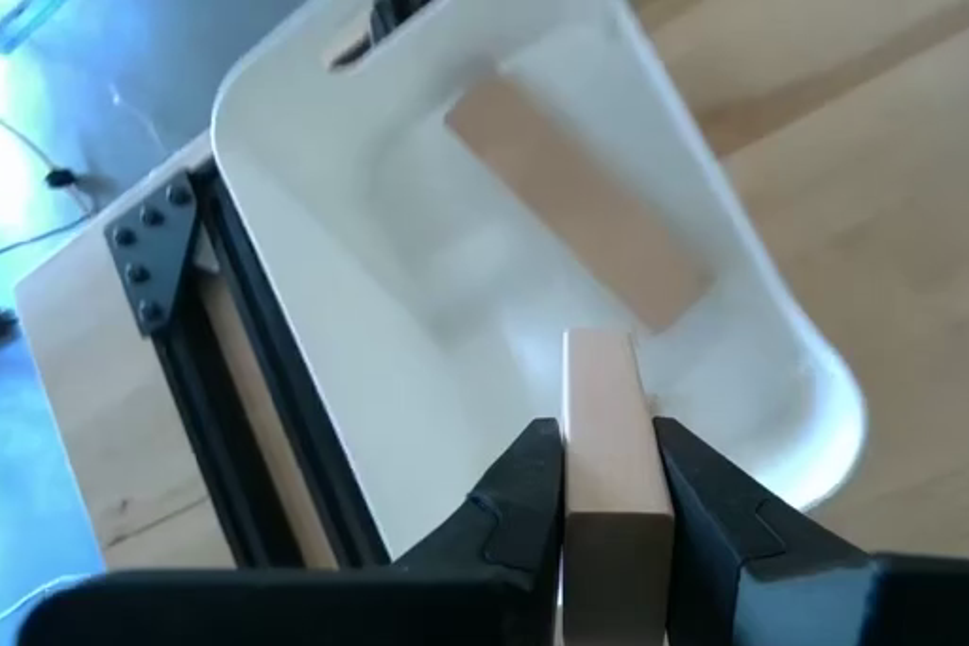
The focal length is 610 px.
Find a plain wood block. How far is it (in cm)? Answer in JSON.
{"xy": [605, 223], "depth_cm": 23.7}
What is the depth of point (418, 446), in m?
0.218
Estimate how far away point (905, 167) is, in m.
0.209
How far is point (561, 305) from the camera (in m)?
0.248
